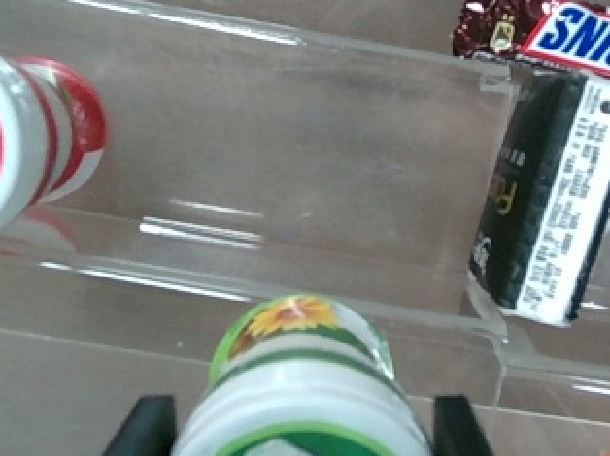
**More than 9 centimetres between the camera and the small black boxes seen at (558, 198)?
[1] No [2] Yes**
2

**More than 20 centimetres between the camera and pixel (261, 423)?
[1] No [2] Yes**
1

**More than 20 centimetres between the camera and pixel (321, 402)?
[1] Yes [2] No**
2

**More than 40 centimetres between the camera and pixel (358, 311)?
[1] Yes [2] No**
2

**More than 10 centimetres between the camera and pixel (290, 328)?
[1] No [2] Yes**
2

**More than 20 centimetres between the camera and pixel (152, 447)?
[1] Yes [2] No**
2

**pixel (451, 441) vs pixel (387, 321), which is further away
[1] pixel (387, 321) [2] pixel (451, 441)**
1

**Compute the norm of the vector from pixel (152, 447) to the small black boxes seen at (558, 198).
[1] 20 centimetres [2] 14 centimetres**
2

